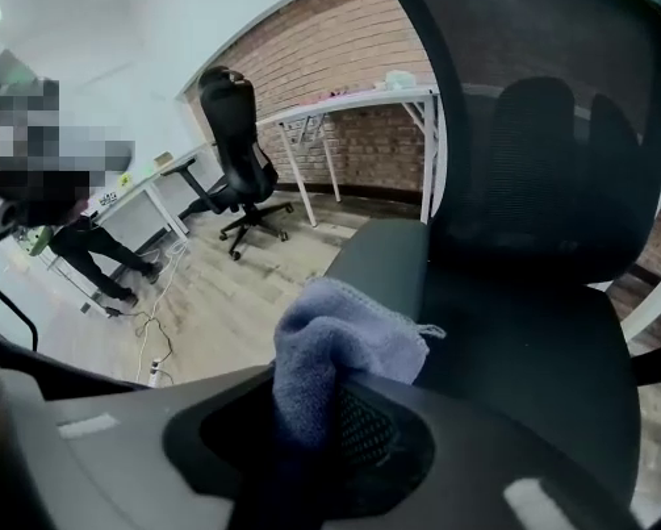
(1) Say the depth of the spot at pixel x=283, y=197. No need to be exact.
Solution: That's 1.8 metres.
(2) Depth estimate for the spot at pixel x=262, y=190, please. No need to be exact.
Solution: The spot at pixel x=262, y=190 sits about 1.1 metres away.
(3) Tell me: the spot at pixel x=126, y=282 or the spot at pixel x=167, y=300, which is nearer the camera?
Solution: The spot at pixel x=167, y=300 is nearer the lens.
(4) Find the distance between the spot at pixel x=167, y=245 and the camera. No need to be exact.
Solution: About 1.8 metres.
